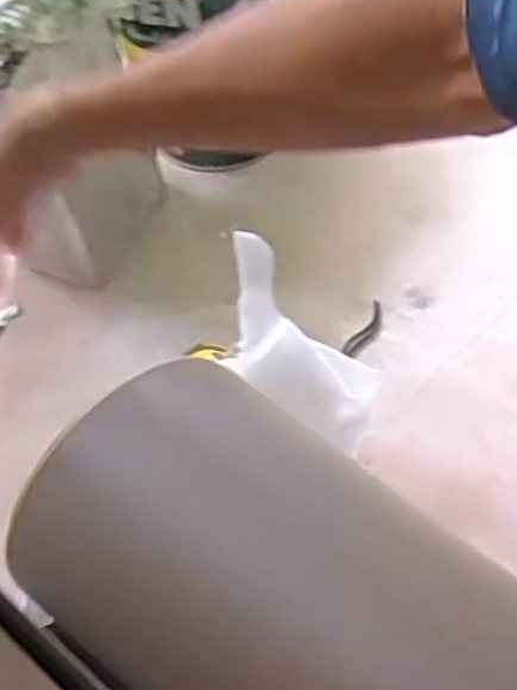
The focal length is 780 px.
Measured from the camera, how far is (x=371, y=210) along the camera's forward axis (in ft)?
2.790

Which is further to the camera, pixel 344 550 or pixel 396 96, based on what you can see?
pixel 344 550

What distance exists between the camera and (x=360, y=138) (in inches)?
15.82

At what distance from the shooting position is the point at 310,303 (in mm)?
791

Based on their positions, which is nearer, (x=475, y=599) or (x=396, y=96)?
(x=396, y=96)

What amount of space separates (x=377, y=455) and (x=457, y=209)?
297 millimetres

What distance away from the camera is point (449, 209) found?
2.757ft

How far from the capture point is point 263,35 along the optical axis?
38.7cm

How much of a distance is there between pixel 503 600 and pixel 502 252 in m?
0.461

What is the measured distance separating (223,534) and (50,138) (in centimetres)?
23.6

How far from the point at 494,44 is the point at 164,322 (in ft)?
1.749

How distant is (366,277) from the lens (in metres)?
0.813

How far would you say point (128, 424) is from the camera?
49.9cm

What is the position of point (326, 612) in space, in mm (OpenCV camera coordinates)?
(39, 156, 437)

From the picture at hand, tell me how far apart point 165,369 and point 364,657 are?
230 millimetres

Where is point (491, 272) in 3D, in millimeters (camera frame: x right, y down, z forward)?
(241, -73, 804)

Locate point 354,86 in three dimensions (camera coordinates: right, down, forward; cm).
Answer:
(4.6, -11.5, 37.8)

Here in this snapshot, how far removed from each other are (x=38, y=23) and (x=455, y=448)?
18.59 inches

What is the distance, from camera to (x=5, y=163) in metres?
0.476

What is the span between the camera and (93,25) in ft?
2.305
